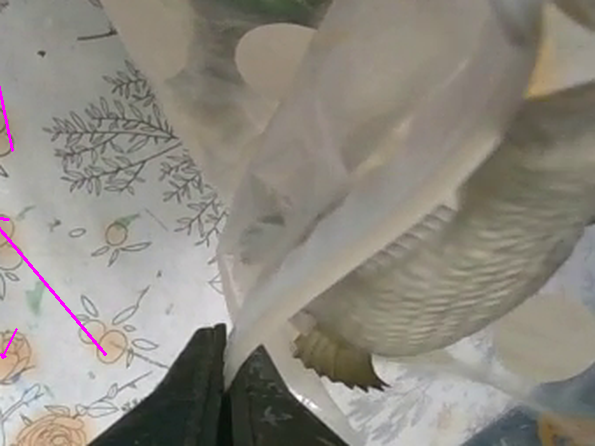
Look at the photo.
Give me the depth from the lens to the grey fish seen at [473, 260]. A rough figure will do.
12 cm

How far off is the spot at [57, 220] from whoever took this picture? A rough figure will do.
26 cm

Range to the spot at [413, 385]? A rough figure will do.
36 cm

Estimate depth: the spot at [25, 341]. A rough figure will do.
26 cm

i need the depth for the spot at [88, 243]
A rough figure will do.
26 cm

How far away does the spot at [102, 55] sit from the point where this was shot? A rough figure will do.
26 cm

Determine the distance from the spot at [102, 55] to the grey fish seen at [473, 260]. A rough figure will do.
18 cm

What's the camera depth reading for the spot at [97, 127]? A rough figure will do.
26 cm

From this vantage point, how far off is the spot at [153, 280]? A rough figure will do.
28 cm

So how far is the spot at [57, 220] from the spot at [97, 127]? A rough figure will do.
4 cm

